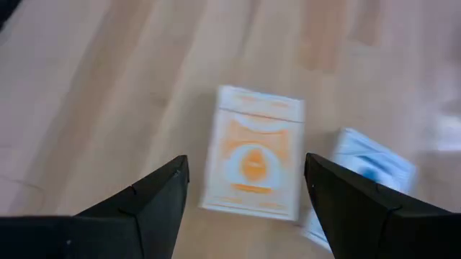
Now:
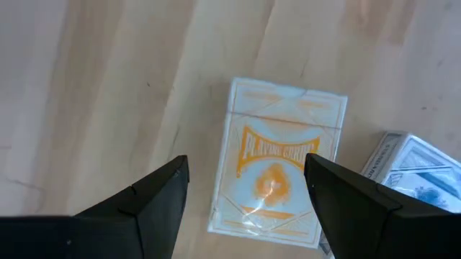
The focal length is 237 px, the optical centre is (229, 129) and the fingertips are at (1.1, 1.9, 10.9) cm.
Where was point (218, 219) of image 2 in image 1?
[209, 196]
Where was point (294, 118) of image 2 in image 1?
[268, 114]
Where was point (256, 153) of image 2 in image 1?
[241, 139]
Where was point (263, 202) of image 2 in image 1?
[247, 179]
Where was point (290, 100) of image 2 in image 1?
[264, 101]
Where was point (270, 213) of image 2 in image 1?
[252, 188]
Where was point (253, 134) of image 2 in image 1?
[238, 125]
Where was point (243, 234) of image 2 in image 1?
[230, 208]
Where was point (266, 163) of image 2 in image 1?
[249, 147]
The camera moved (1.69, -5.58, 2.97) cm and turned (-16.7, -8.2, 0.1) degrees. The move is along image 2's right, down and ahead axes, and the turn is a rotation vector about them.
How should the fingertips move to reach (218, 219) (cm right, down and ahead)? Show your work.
Same point in image 1: (209, 196)
Lens distortion: small
With the camera's turn undone = (209, 196) rotated by (16.7, 8.2, -0.1) degrees = (243, 125)
Disparity in y = 125 - 219 = -94 px
Pixels from centre = 125 - 129 = -4 px
Depth = (focal length * move down - pixels from centre * move ahead) / disparity = (237 * (-5.58) - (-4) * 2.97) / (-94) = (-1322.46 - (-11.88)) / (-94) = -1310.58 / (-94) = 13.9 cm
Right of the camera = (x - centre x) * depth / focal length = (218 - 229) * 13.9 / 237 = -0.6 cm
Down from the camera = (y - centre y) * depth / focal length = (219 - 129) * 13.9 / 237 = 5.3 cm
From the fingertips = (right, down, depth) - fingertips = (-0.6, 5.3, 13.9) - (1.1, 1.9, 10.9) = (-1.7, 3.4, 3.0) cm
Would closing now pinch that exact spot? no
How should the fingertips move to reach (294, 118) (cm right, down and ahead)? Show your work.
Same point in image 1: (268, 114)
Lens distortion: small
With the camera's turn undone = (268, 114) rotated by (16.7, 8.2, -0.1) degrees = (308, 39)
Disparity in y = 39 - 118 = -79 px
Pixels from centre = 39 - 129 = -90 px
Depth = (focal length * move down - pixels from centre * move ahead) / disparity = (237 * (-5.58) - (-90) * 2.97) / (-79) = (-1322.46 - (-267.3)) / (-79) = -1055.16 / (-79) = 13.4 cm
Right of the camera = (x - centre x) * depth / focal length = (294 - 229) * 13.4 / 237 = 3.7 cm
Down from the camera = (y - centre y) * depth / focal length = (118 - 129) * 13.4 / 237 = -0.6 cm
From the fingertips = (right, down, depth) - fingertips = (3.7, -0.6, 13.4) - (1.1, 1.9, 10.9) = (2.6, -2.5, 2.5) cm
Would closing now pinch that exact spot? no
